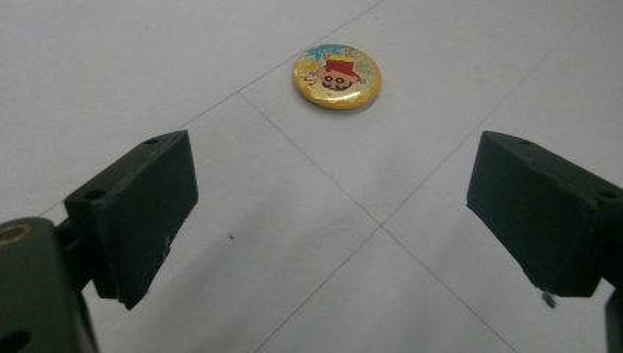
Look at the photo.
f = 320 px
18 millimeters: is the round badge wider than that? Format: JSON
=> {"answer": true}
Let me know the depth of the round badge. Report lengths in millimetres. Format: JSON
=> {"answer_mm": 156}
